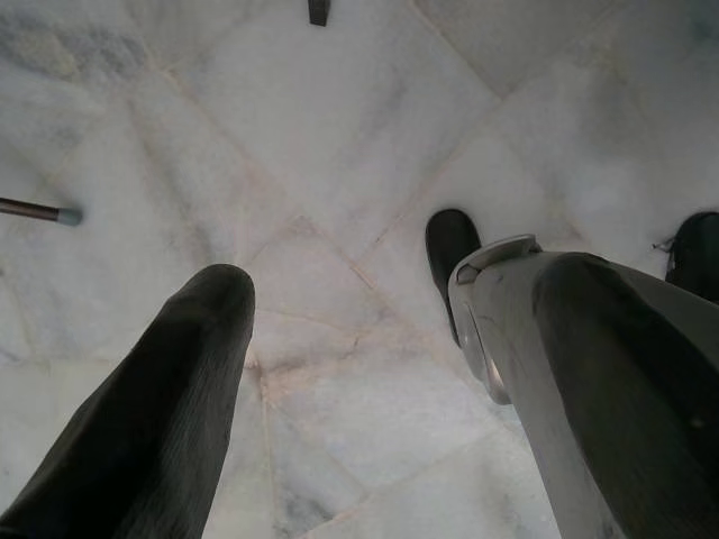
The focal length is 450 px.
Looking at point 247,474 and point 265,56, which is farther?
point 247,474

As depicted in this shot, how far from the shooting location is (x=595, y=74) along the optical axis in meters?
0.534

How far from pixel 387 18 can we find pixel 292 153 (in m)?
0.202

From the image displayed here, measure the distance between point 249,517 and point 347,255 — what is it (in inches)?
17.54

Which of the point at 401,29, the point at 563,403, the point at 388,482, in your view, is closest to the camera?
the point at 563,403

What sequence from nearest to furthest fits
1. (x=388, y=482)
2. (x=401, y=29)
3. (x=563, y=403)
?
(x=563, y=403)
(x=401, y=29)
(x=388, y=482)

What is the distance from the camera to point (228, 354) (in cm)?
8.1

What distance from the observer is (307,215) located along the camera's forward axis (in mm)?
606

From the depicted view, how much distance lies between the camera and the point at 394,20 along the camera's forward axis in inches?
21.51

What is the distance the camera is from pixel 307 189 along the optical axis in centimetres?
59.9

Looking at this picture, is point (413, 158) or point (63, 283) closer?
point (413, 158)

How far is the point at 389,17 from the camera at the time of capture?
0.546m

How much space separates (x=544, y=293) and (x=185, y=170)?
608 millimetres

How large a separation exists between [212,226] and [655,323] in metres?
0.616

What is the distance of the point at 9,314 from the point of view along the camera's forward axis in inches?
27.51

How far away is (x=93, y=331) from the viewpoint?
68.4 cm

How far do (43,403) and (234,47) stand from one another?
635 millimetres

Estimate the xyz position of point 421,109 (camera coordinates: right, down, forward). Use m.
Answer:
(0.071, -0.205, 0.563)

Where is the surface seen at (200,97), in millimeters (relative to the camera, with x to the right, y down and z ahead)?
(-218, -233, 591)

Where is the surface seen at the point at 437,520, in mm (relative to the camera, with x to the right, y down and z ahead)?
(107, 367, 664)

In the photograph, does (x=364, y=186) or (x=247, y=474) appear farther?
(x=247, y=474)

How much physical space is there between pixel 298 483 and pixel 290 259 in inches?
13.49

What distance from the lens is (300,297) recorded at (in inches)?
24.73
